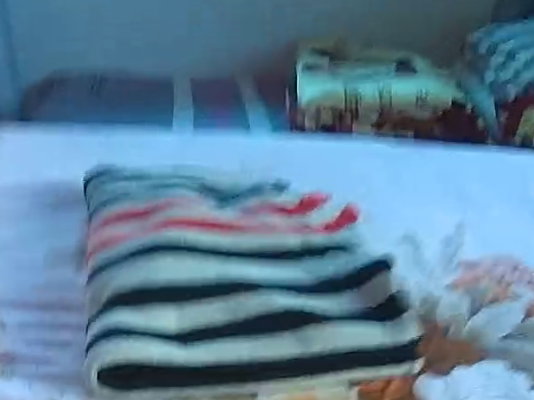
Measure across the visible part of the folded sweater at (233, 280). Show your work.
Real span ~ 22.0 cm
Endpoints: (84, 280), (394, 280)
Span in the image = 394 - 84 = 310 px
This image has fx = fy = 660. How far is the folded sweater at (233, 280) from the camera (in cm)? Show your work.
Depth = focal length * real span / span in the image = 660 * 22.0 / 310 = 46.8 cm
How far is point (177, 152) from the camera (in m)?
0.772
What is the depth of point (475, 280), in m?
0.545
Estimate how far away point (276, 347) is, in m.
0.421
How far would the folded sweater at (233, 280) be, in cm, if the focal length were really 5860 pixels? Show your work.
Depth = focal length * real span / span in the image = 5860 * 22.0 / 310 = 415.9 cm
